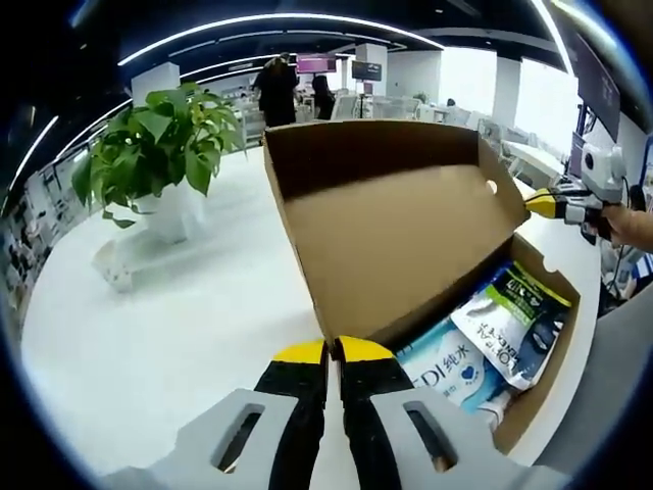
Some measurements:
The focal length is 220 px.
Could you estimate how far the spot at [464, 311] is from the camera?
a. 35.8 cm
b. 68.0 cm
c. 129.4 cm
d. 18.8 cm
d. 18.8 cm
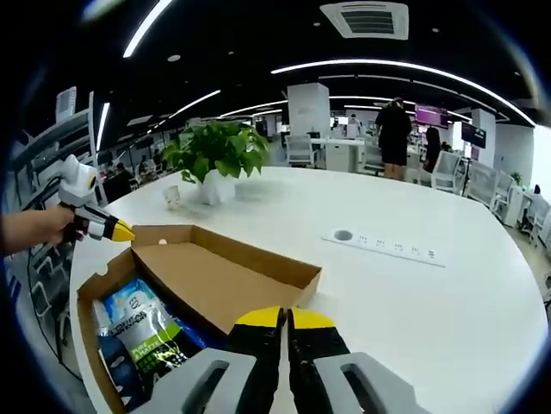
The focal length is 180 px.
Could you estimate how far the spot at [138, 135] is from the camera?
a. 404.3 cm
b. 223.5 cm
a. 404.3 cm
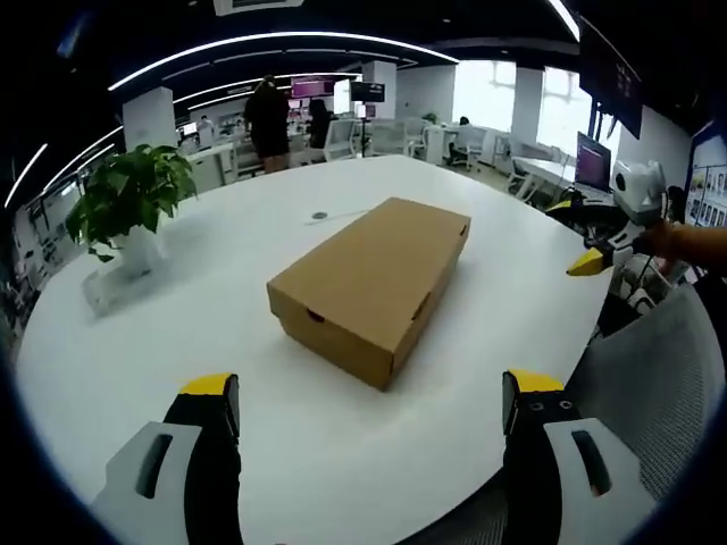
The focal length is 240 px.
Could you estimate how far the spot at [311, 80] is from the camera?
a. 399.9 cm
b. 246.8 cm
b. 246.8 cm
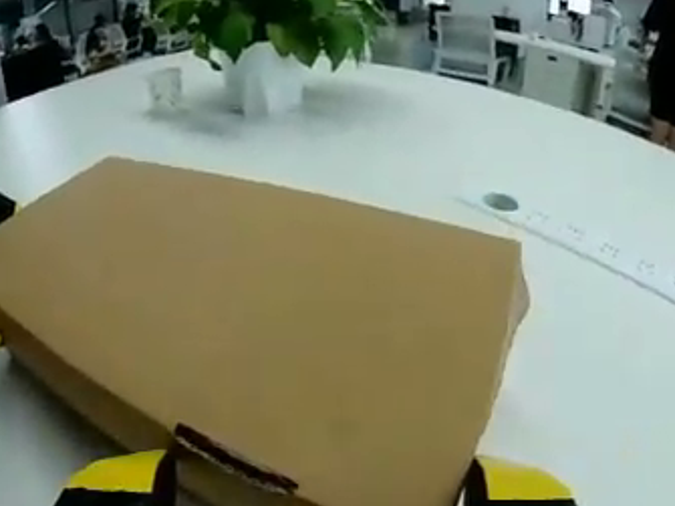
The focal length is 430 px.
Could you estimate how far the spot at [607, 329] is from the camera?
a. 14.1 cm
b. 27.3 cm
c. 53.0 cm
b. 27.3 cm
